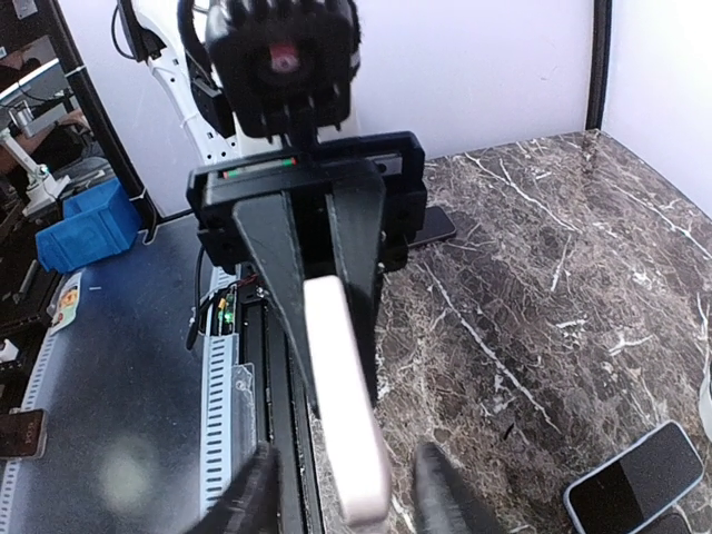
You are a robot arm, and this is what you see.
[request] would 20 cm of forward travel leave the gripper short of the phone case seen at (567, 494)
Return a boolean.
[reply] false
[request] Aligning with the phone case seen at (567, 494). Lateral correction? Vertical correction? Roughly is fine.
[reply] right 20 cm, down 20 cm
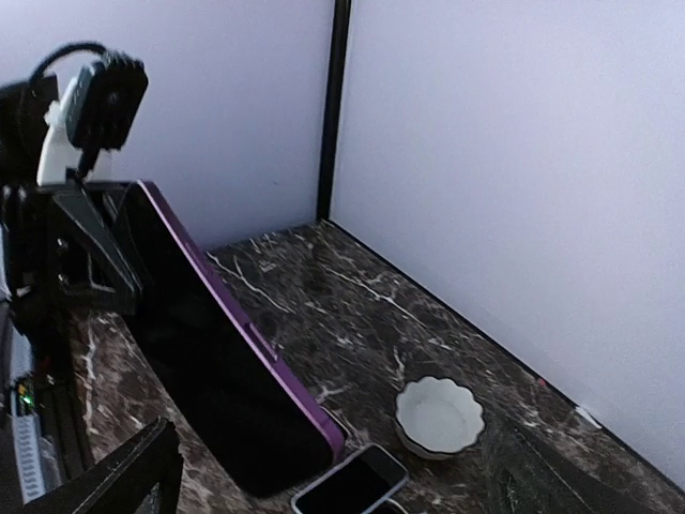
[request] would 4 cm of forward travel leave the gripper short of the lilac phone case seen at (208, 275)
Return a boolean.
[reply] true
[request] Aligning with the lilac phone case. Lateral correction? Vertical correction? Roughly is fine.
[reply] left 5 cm, up 2 cm
